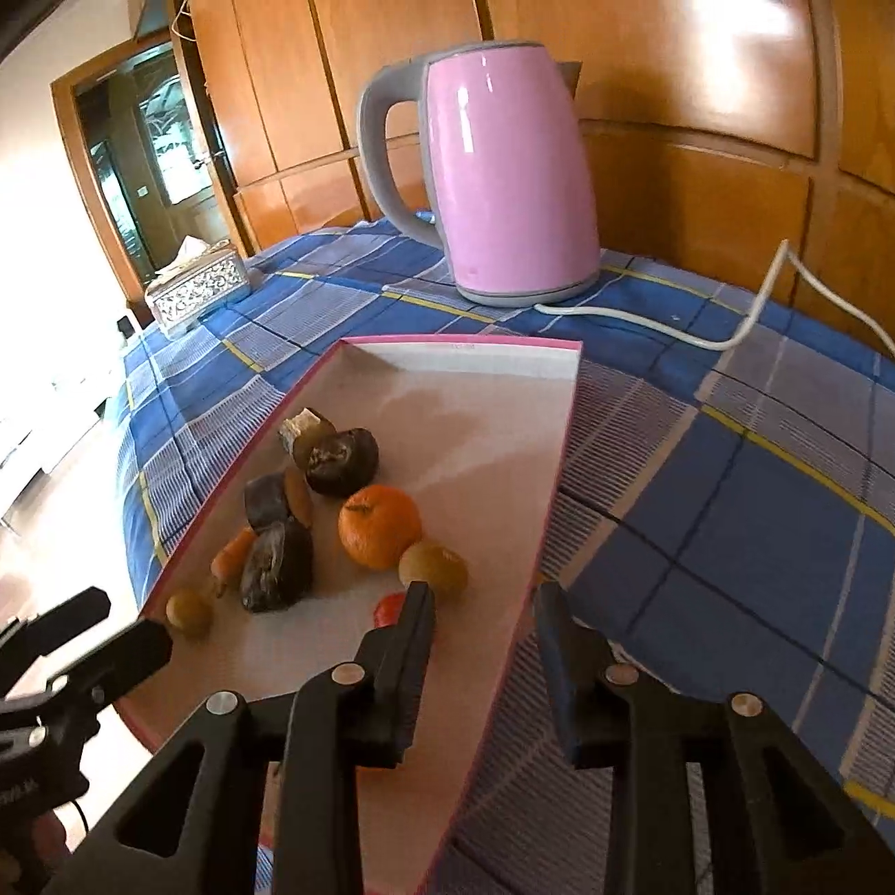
If you push the blue checked cloth located at (774,520) toward the centre of the photo, on which side of it are you, left or right?
Answer: right
As a diptych made by cutting this image in two, which panel shows the part of the blue checked cloth located at (774,520), left or right?
Answer: right
